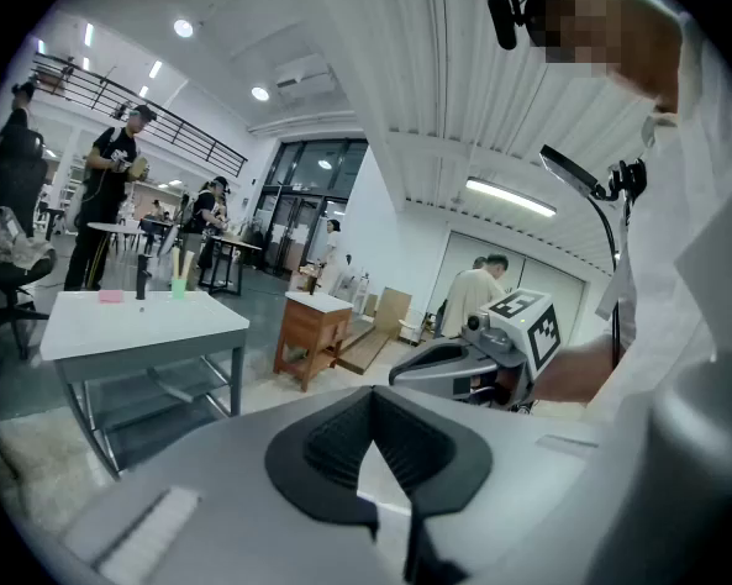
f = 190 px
> Distance of point (352,359) relative to point (438,157)? (Unit: m)
Around 2.83 meters.
> Depth to point (304,147), please. (Unit: m)
Its depth is about 4.94 meters.
> Is point (214,330) or point (406,174) the nearer one?
Point (214,330), by the look of it.
> Quick one: how much further out is point (332,291) than point (352,359)? (Unit: m)
Roughly 1.07 meters.
